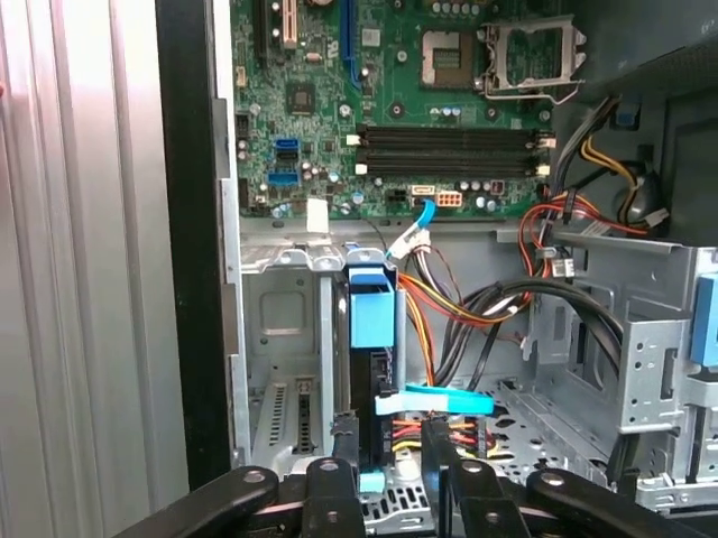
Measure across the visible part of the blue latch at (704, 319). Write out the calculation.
Physical size ≈ 4.6 cm
Opposite edges: (704, 275), (704, 365)
Apparent size = 365 - 275 = 90 px
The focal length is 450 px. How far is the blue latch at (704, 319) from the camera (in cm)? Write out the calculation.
Distance = focal length × physical size / apparent size = 450 × 4.6 / 90 = 23.0 cm
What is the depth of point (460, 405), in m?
0.218
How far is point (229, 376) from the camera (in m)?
0.196
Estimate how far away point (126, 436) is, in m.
0.367
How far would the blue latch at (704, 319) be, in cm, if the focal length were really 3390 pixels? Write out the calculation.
Distance = focal length × physical size / apparent size = 3390 × 4.6 / 90 = 173.3 cm
